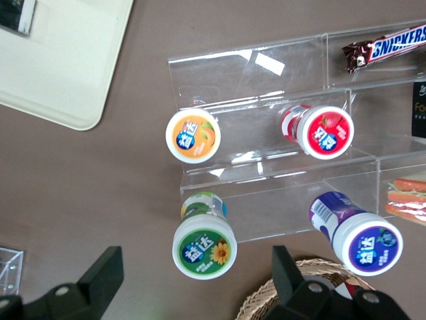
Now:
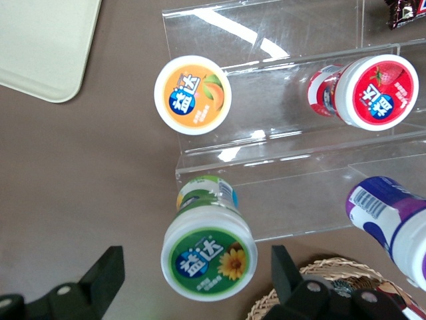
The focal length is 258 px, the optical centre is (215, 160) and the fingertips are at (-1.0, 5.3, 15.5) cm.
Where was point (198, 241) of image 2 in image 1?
[197, 237]
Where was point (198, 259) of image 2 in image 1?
[197, 249]
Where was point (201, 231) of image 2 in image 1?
[199, 231]
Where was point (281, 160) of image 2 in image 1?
[259, 179]
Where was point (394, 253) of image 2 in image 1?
[334, 246]
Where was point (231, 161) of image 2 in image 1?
[222, 180]
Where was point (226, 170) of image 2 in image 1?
[218, 187]
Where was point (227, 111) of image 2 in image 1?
[217, 146]
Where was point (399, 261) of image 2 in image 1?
[336, 252]
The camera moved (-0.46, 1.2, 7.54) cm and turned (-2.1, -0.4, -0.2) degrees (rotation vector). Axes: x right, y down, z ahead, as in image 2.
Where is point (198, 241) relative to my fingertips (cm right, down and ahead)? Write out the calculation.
In image 1: (197, 237)
Lens distortion: small
With the camera's turn undone = (197, 237) rotated by (2.1, 0.4, 0.2) degrees = (199, 227)
Disparity in y = 227 - 241 = -14 px
Pixels from centre = 227 - 160 = 67 px
Depth = (focal length × move down - pixels from centre × move ahead) / disparity = (258 × 1.2 - 67 × 7.54) / (-14) = (309.6 - 505.18) / (-14) = -195.58 / (-14) = 14.0 cm
Right of the camera = (x - centre x) × depth / focal length = (198 - 215) × 14.0 / 258 = -0.9 cm
Down from the camera = (y - centre y) × depth / focal length = (241 - 160) × 14.0 / 258 = 4.4 cm
Offset = (right, down, depth) - fingertips = (-0.9, 4.4, 14.0) - (-1.0, 5.3, 15.5) = (0.1, -0.9, -1.5) cm
Would closing now pinch that exact spot? maybe
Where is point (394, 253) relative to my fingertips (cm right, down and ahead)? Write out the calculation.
In image 1: (334, 246)
Lens distortion: small
With the camera's turn undone = (334, 246) rotated by (2.1, 0.4, 0.2) degrees = (335, 236)
Disparity in x = 335 - 394 = -59 px
Pixels from centre = 335 - 215 = 120 px
Depth = (focal length × move right - pixels from centre × move ahead) / disparity = (258 × (-0.46) - 120 × 7.54) / (-59) = (-118.68 - 904.8) / (-59) = -1023.48 / (-59) = 17.3 cm
Right of the camera ≈ 12.2 cm
Down from the camera ≈ 6.3 cm
Offset = (right, down, depth) - fingertips = (12.2, 6.3, 17.3) - (-1.0, 5.3, 15.5) = (13.2, 1.0, 1.8) cm
Would closing now pinch that exact spot? no
